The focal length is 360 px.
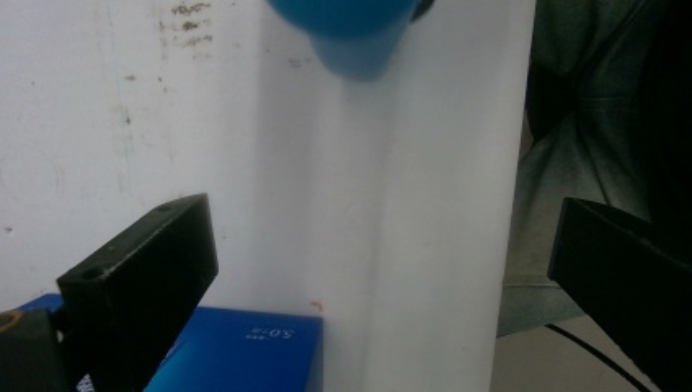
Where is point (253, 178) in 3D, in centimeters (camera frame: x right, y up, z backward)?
(-7.1, 1.3, -27.2)

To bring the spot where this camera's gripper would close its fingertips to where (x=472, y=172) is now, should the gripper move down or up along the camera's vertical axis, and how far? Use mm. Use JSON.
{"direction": "up", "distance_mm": 25}

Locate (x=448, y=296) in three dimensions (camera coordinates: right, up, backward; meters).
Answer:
(0.080, -0.079, -0.279)

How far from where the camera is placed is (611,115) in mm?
351

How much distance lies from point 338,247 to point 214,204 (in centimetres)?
10.3

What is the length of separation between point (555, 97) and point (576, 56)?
0.065m

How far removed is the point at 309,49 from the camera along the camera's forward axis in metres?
0.250

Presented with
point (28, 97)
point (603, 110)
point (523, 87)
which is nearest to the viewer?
point (523, 87)

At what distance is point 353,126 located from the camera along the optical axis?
0.259 meters

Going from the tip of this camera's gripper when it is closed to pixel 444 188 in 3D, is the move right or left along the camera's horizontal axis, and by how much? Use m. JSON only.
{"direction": "right", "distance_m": 0.063}

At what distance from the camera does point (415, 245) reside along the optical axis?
0.273 m

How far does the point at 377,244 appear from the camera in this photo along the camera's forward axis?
275 mm

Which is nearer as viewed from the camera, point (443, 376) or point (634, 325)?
point (634, 325)

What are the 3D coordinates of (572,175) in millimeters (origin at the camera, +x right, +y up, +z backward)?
(243, 22, -379)

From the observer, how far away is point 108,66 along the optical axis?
264 millimetres

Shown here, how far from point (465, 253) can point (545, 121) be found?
273mm

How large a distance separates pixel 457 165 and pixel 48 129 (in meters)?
0.319

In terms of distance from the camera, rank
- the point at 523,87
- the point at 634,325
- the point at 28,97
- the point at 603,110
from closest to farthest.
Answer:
the point at 634,325 → the point at 523,87 → the point at 28,97 → the point at 603,110

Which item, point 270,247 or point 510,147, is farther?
point 270,247

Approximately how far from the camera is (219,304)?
29.6cm

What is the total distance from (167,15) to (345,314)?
26.3 cm

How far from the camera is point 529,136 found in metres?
0.470

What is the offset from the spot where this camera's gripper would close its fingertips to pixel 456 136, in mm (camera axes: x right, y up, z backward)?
(69, 50, -141)

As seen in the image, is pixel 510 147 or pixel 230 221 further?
pixel 230 221

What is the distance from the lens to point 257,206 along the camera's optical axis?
0.276 meters

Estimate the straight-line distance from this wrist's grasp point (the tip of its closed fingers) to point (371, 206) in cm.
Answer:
15.6

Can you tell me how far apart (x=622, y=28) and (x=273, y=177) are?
35.5 centimetres
